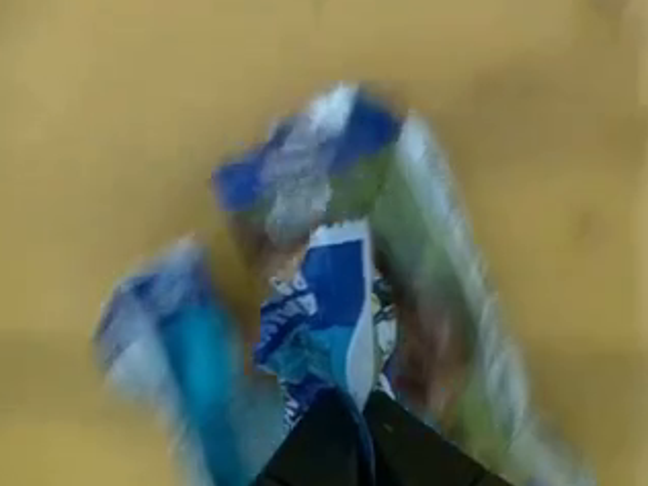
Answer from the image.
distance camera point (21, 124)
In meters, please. 0.151 m
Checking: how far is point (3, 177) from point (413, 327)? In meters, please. 0.101 m
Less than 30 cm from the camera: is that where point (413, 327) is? Yes
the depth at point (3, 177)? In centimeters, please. 15.4 cm
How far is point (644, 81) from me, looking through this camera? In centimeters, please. 13.7 cm
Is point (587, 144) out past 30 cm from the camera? No
